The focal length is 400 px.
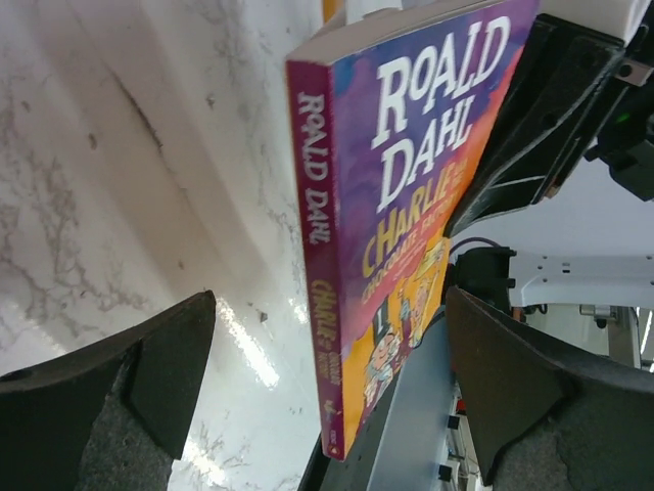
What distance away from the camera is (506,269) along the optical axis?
0.527 metres

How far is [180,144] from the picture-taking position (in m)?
0.228

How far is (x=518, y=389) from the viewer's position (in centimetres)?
8.9

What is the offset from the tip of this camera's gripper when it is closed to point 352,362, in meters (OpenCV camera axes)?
(0.009, 0.027, 0.010)

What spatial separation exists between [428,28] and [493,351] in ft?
0.293

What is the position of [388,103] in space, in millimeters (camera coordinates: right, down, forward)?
(15, -39, 108)

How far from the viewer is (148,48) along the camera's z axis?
207 mm

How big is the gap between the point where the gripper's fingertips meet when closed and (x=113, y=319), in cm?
11.5

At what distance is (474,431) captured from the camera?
4.64 inches

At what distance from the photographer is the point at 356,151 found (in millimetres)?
103

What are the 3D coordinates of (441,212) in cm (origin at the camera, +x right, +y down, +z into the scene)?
(5.4, -1.7, 19.8)

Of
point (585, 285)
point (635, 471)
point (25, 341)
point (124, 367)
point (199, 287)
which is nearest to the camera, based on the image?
point (635, 471)

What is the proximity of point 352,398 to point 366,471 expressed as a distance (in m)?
0.359

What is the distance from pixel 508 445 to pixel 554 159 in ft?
0.630

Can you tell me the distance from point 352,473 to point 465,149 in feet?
1.272

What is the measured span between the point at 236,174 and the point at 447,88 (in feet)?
0.554

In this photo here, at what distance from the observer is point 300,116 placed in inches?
3.58

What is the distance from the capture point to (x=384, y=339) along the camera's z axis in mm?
193

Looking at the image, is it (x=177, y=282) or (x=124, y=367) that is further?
(x=177, y=282)

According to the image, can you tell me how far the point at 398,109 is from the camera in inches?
4.52

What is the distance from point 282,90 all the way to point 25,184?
8.04 inches

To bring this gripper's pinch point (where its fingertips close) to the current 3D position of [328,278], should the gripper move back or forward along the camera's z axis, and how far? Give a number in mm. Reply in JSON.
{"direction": "back", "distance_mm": 29}

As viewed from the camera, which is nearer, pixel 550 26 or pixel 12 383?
pixel 12 383

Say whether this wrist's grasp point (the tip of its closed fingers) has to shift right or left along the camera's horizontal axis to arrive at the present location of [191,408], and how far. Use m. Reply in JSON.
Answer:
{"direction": "left", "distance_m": 0.042}

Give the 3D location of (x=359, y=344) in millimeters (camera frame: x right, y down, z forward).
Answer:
(10, 38, 159)

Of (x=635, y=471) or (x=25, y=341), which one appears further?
(x=25, y=341)

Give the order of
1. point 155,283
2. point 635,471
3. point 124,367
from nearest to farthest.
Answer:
point 635,471 → point 124,367 → point 155,283
